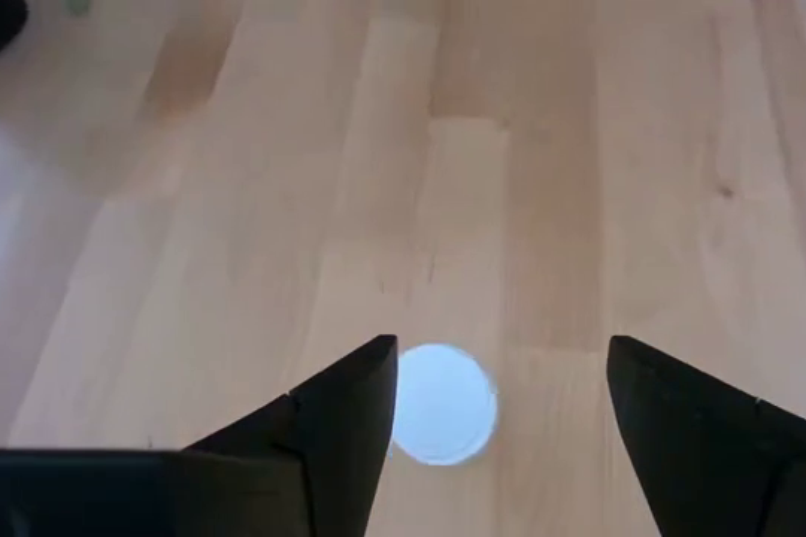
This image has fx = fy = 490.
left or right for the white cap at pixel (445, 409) Left.
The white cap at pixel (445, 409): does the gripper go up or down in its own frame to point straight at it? Down.
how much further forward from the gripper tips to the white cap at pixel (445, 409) 29 mm.
